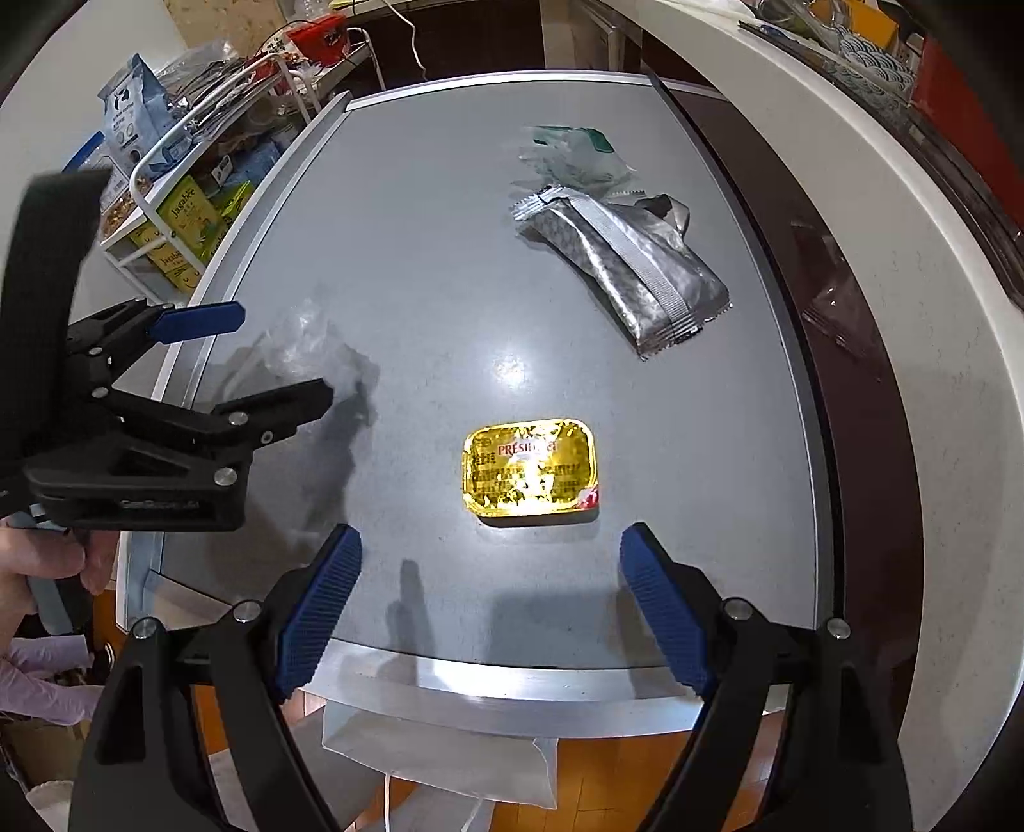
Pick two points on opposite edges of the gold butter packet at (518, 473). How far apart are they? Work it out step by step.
Real size ≈ 4.9 cm
Opposite edges: (462, 478), (597, 468)
Size in the image = √((597 - 462)² + (478 - 468)²) = 135 px
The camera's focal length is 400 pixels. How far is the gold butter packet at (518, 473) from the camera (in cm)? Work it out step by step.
Distance from the camera = focal length · real size / size in the image = 400 · 4.9 / 135 = 14.5 cm
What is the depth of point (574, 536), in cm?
14.6
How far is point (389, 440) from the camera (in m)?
0.171
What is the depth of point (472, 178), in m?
0.232
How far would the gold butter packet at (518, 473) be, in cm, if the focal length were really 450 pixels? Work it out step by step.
Distance from the camera = focal length · real size / size in the image = 450 · 4.9 / 135 = 16.3 cm
